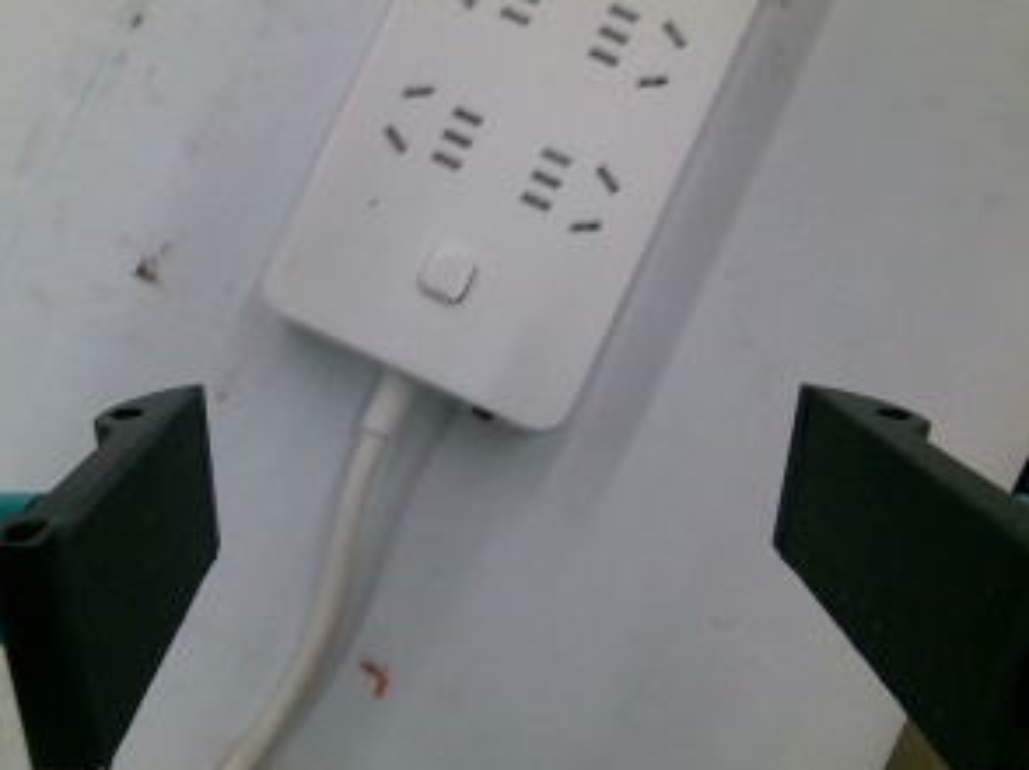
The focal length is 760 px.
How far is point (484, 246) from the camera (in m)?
0.195
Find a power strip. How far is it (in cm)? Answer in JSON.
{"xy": [512, 194], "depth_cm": 19.6}
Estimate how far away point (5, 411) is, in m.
0.222
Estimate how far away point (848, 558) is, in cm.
9.3
